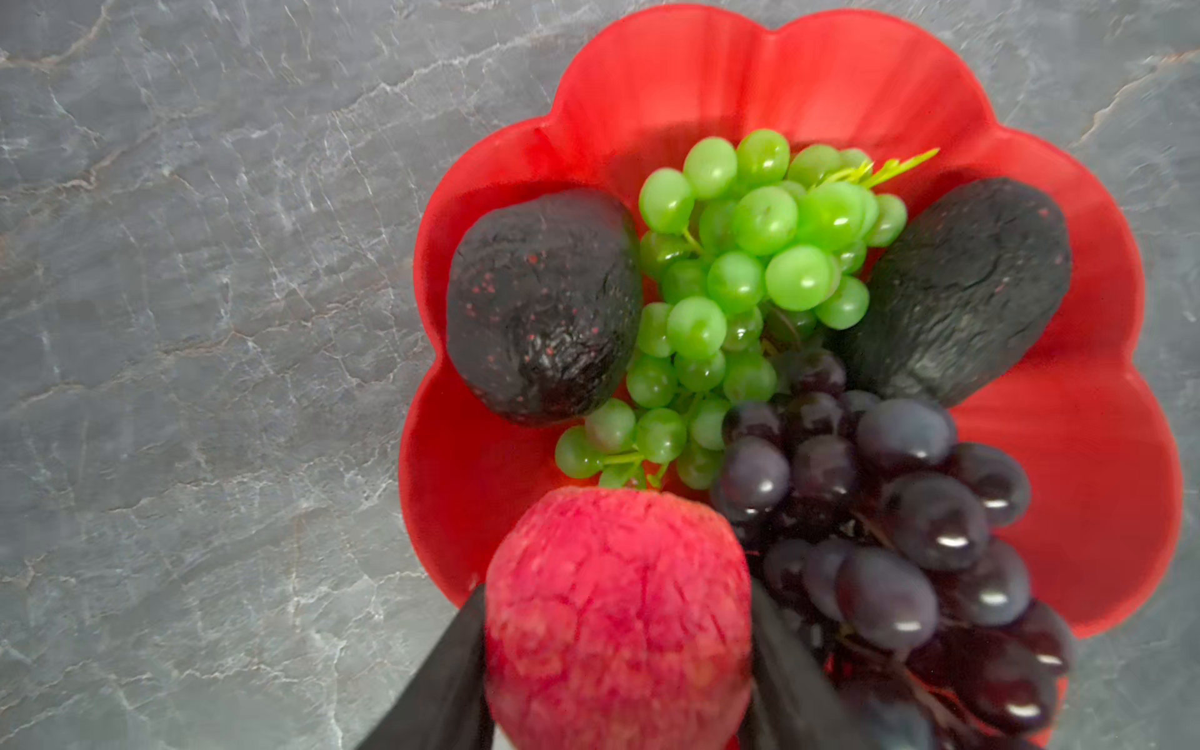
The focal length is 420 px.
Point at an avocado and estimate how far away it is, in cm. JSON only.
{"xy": [544, 298], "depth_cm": 10.4}
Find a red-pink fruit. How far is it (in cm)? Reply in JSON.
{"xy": [619, 576], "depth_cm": 6.7}
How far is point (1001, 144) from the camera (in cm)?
15.2
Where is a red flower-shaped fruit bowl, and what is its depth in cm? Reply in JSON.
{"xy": [685, 74], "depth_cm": 16.6}
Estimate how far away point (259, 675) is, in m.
0.168
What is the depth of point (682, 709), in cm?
6.3
